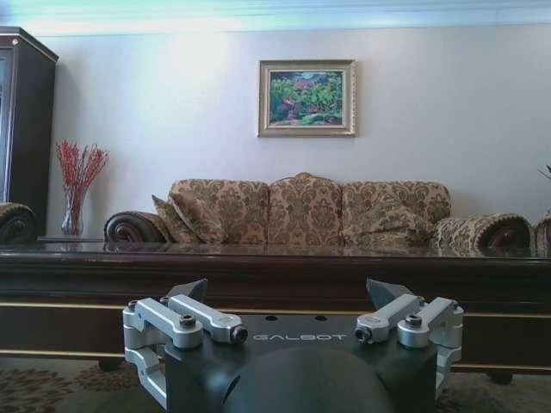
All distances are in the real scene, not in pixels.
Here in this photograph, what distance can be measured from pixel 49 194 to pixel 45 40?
139.9 centimetres

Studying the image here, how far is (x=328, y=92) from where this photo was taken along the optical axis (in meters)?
2.767

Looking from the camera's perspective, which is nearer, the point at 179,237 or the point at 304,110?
the point at 179,237

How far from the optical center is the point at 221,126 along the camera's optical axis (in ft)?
9.230

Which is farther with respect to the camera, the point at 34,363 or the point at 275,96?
the point at 275,96

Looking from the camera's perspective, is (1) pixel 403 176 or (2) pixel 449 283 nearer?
(2) pixel 449 283

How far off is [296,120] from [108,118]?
5.295 ft

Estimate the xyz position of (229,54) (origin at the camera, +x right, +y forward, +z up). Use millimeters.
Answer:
(-360, 2867, 1315)

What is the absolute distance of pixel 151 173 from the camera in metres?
2.813

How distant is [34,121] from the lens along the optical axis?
104.78 inches

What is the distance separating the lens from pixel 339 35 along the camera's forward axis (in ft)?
9.277

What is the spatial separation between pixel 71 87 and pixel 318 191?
233.7 cm

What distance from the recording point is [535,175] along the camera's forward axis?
8.614 ft

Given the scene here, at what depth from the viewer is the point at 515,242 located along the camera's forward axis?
1702 millimetres

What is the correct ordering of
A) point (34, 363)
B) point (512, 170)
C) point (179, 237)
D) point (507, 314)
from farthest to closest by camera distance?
point (512, 170) → point (179, 237) → point (34, 363) → point (507, 314)

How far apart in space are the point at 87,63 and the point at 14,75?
601mm

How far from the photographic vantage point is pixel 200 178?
2.786 metres

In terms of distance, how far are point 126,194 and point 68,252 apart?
2332 millimetres

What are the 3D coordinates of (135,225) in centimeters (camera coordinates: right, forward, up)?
(-74.3, 183.7, -9.6)

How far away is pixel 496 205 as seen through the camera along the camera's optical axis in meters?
2.621

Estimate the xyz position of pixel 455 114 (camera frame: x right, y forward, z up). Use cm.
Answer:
(148.6, 270.9, 75.8)

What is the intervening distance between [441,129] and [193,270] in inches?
105.67

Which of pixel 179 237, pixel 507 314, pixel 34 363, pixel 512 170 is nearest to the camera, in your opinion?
pixel 507 314
